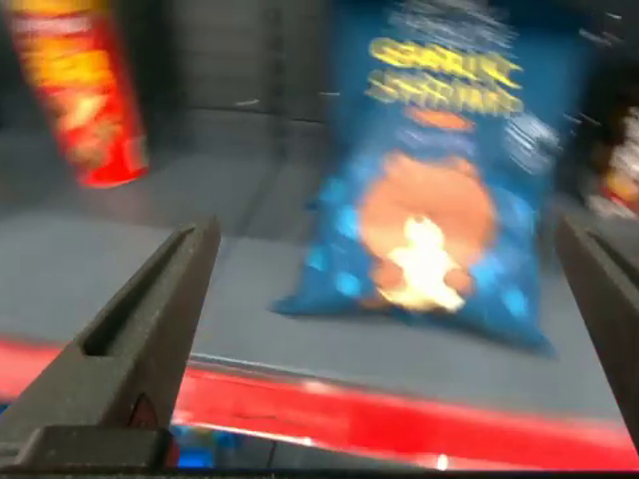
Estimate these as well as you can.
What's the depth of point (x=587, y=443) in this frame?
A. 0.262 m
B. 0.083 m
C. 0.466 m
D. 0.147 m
A
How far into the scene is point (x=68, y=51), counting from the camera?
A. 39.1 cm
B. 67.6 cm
A
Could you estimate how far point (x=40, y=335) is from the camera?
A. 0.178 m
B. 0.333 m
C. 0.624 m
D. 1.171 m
B
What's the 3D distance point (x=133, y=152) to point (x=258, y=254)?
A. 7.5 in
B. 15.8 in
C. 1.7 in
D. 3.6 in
A
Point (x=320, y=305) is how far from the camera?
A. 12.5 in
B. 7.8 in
A
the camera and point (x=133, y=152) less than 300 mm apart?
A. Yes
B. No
B
